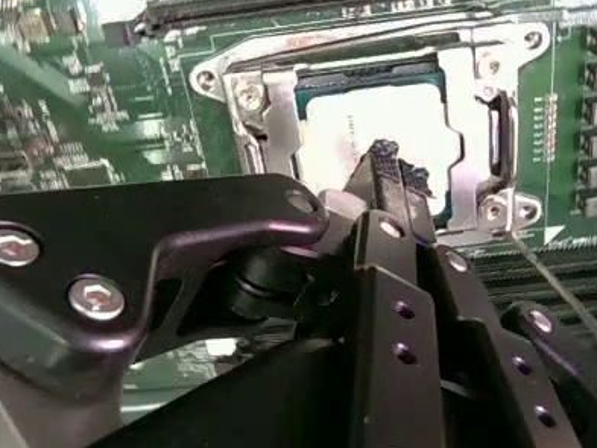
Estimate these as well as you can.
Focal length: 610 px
**Question:** How far into the scene is point (429, 55), counting from the camera in mm? Tell me briefly.
**Answer:** Along the camera's viewing axis, point (429, 55) is 166 mm out.

**Question:** Compared to point (105, 284), how much farther from the lens is the cpu at (342, 117) in mm? Answer in a sentence.
**Answer:** The range offset of the cpu at (342, 117) beyond point (105, 284) is 97 mm.

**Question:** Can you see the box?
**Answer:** No.

**Question:** How far off is point (489, 126) from whoever took this picture in mm? Tell me briefly.
**Answer:** The camera depth at point (489, 126) is 174 mm.

